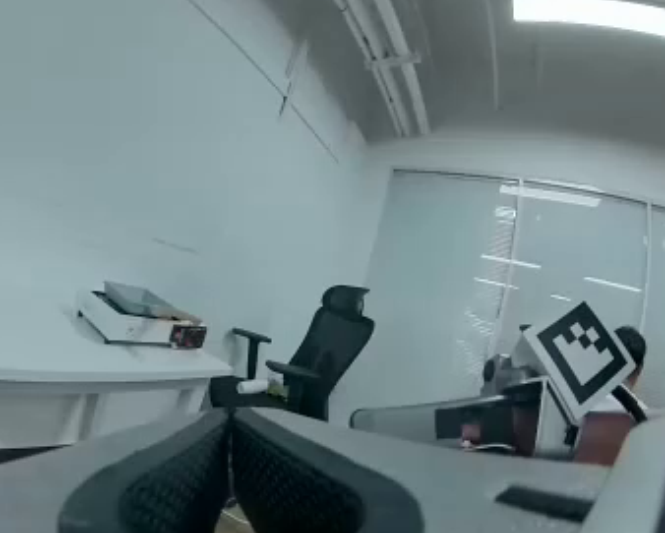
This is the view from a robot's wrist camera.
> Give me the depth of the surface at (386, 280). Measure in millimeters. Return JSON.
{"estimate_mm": 2639}
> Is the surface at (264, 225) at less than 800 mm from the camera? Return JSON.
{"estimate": false}
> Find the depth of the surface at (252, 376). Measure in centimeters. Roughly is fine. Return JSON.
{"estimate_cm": 168}
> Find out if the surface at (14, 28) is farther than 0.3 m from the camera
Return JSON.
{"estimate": true}
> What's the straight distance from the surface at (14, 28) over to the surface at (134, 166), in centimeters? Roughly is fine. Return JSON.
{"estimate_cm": 66}
